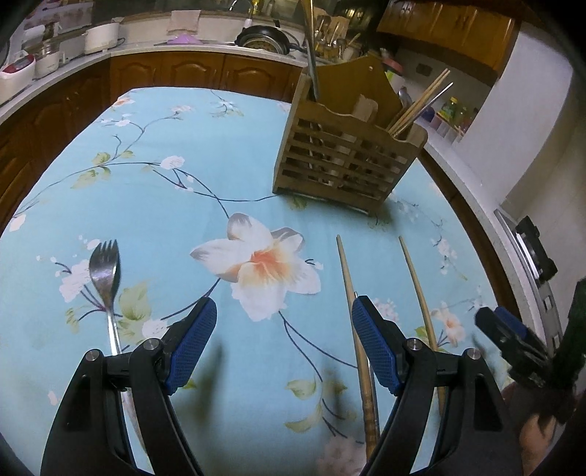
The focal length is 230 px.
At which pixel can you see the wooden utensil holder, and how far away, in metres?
(344, 161), 0.228 metres

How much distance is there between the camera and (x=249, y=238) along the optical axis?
213mm

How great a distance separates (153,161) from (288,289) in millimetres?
226

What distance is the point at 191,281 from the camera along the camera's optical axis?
6.72 inches

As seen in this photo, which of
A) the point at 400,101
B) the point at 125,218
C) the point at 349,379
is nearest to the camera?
the point at 349,379

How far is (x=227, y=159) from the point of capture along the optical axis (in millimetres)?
278

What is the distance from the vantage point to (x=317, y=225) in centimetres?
24.9

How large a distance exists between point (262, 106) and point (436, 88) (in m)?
0.352

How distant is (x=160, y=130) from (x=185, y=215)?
193 mm

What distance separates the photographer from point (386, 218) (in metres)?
0.298

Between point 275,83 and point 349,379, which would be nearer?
point 349,379

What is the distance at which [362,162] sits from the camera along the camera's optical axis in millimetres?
226

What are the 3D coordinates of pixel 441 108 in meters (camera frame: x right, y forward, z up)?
(0.920, 0.889, 0.764)

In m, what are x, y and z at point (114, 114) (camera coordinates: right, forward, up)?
(-0.323, 0.295, 0.245)

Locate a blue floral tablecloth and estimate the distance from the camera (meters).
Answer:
(154, 205), 0.203 meters

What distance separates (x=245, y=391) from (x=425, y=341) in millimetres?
192

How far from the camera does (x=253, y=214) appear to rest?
0.762ft

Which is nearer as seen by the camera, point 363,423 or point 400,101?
point 363,423

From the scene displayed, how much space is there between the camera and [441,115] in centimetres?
78.5
